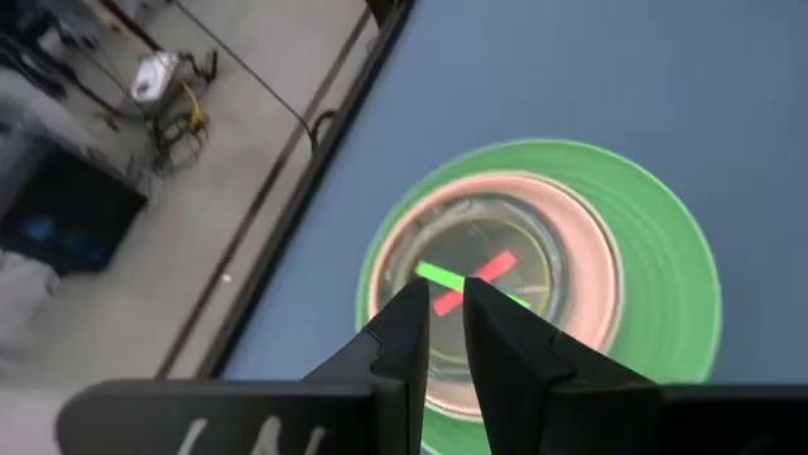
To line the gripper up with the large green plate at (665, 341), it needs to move 15.2 centimetres right.
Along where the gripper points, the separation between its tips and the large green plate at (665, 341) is 12.1 centimetres.
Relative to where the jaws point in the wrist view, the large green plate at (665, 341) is 9.7 centimetres down.
